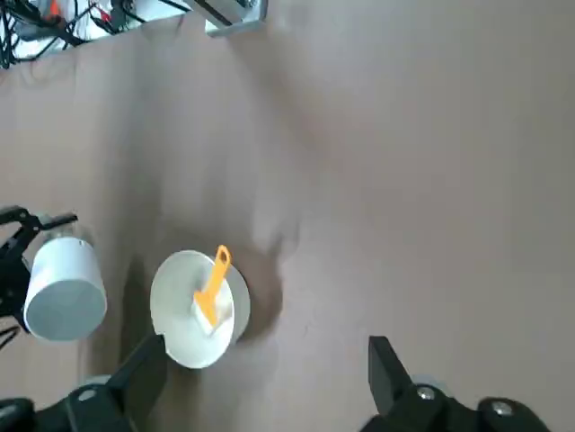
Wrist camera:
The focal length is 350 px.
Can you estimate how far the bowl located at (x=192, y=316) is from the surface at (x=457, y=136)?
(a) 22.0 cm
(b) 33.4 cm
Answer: b
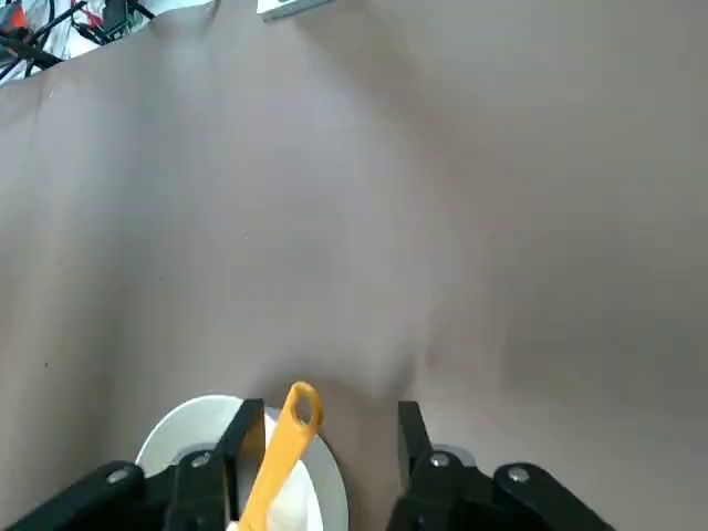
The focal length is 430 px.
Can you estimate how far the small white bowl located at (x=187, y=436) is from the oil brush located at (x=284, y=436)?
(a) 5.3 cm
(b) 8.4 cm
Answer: b
